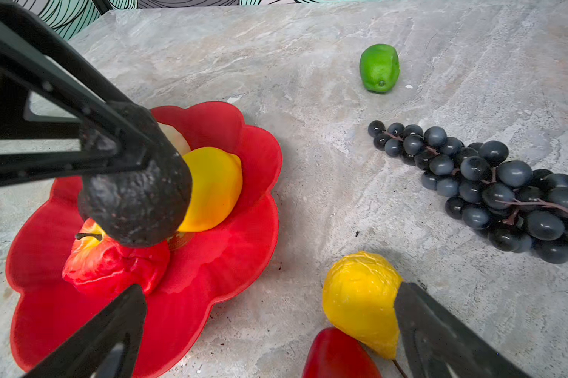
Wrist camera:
To shift a zoomed-in viewing window from the avocado over to the green lime, would the window move left or right?
right
Sliding the avocado straight sideways in the image until it meets the green lime, which direction would it travel: left or right?
right
I want to add a text label beside the yellow lemon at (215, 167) on its side facing the gripper. Should it go to the left or right of the yellow lemon?
right
If you push the yellow lemon sideways from its left side, as seen from the camera, does it move toward the gripper or away from the gripper?
toward the gripper
If the photo were flipped upside down, which of the yellow lemon or the green lime would end up nearer the bottom edge?
the green lime
If you crop this photo a little at a time from the top edge, which of the avocado or the green lime gets cut off first?
the green lime
